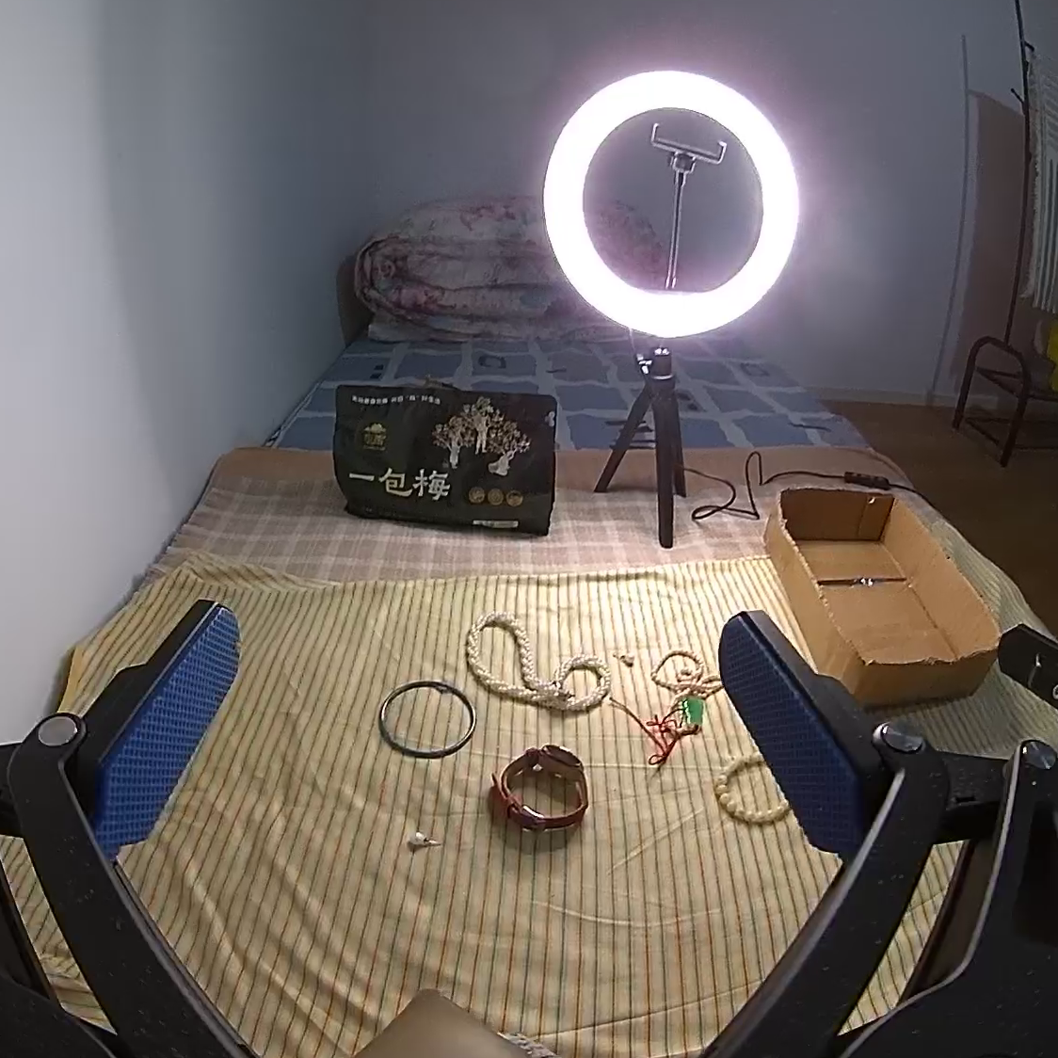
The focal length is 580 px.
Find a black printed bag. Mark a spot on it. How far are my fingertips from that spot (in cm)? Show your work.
Where the fingertips would meet: at (471, 594), depth: about 13.1 cm
Black printed bag: at (442, 456), depth: about 60.2 cm
Ahead = object depth - fingertip depth = 60.2 - 13.1 = 47.1 cm
Right of the fingertips: about -3.0 cm
Down from the fingertips: about -2.2 cm
Straight-line distance = sqrt(ahead^2 + right^2 + down^2) = sqrt(47.1^2 + (-3.0)^2 + (-2.2)^2) = 47.2 cm
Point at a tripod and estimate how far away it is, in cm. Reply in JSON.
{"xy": [657, 370], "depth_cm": 57.8}
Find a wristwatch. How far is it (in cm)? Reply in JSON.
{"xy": [557, 761], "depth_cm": 33.5}
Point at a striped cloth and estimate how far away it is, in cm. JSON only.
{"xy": [233, 885], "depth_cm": 25.3}
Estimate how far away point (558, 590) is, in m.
0.521
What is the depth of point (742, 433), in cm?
87.5
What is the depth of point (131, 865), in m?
0.246
